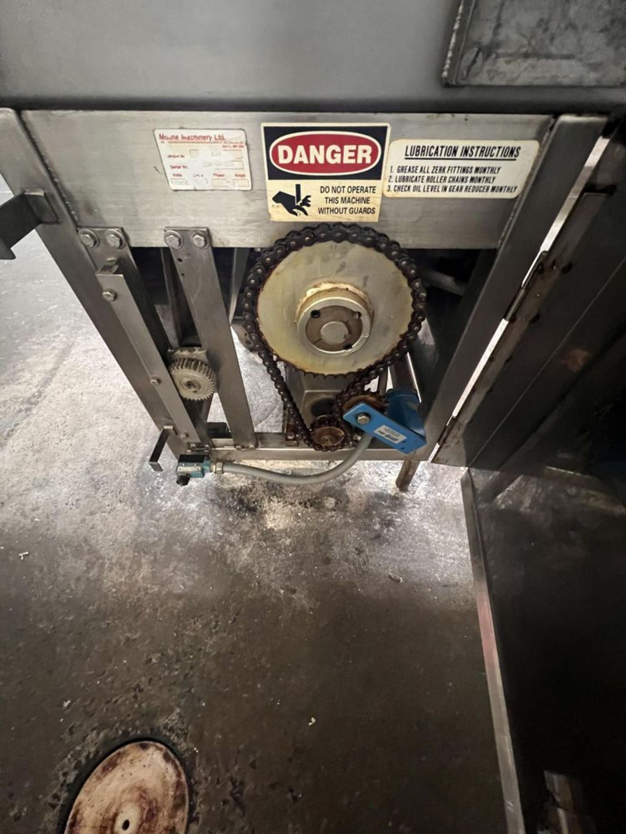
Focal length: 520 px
Q1. Is point <242, 118> out past 9.9 inches from the camera? Reply YES or NO.
A1. YES

Q2. Checking: how far is the vertical metal bar at <512, 259> from my camera right now (inches)? Roughly is fine. Number only.
A2. 29

Q3. Who is nearer to the camera, point <283, 678> or the danger sign?
A3. danger sign

